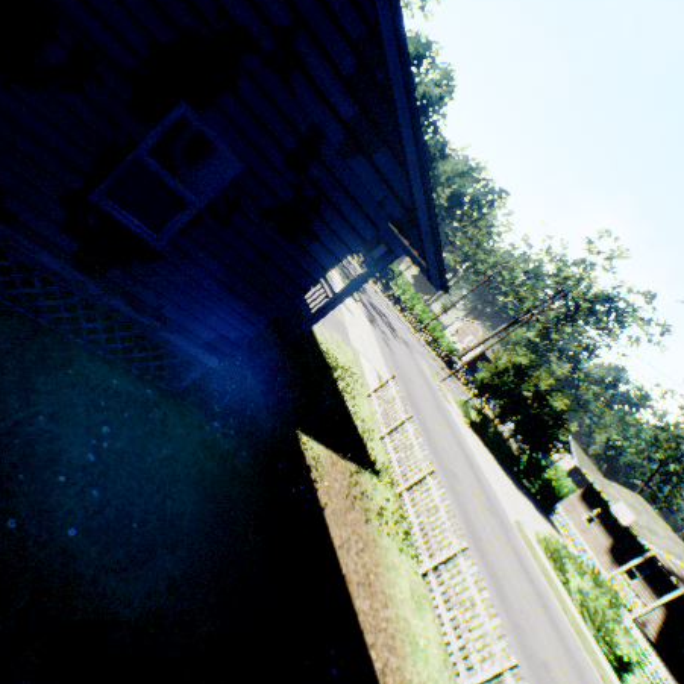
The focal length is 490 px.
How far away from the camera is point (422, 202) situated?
6343mm

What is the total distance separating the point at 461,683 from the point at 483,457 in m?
24.5

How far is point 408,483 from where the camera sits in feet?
45.5

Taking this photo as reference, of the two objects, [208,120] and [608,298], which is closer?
[208,120]

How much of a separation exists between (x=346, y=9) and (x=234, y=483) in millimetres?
6634

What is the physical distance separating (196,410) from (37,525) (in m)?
3.66

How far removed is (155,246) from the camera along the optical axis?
600cm

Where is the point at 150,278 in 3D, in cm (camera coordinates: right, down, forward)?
(-258, -86, 629)

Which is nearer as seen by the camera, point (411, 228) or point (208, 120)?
point (208, 120)

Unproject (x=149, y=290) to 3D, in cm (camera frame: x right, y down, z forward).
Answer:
(-265, -71, 640)

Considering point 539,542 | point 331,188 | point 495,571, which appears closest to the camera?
point 331,188

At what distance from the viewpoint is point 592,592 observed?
24970mm

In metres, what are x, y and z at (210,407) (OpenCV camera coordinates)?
(-2.37, 1.14, 8.51)

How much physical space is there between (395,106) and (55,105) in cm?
363

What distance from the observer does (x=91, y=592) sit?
4619 mm

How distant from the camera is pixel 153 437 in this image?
6773 mm

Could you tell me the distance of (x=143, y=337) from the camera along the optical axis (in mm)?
8076

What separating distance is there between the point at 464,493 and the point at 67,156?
20115 mm

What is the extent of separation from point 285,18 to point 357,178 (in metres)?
2.07

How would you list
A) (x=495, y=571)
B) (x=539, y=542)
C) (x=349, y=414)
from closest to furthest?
(x=349, y=414) → (x=495, y=571) → (x=539, y=542)

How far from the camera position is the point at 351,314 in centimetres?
2718

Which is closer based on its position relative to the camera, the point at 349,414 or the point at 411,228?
the point at 411,228

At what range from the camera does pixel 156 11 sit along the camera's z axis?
14.6 feet
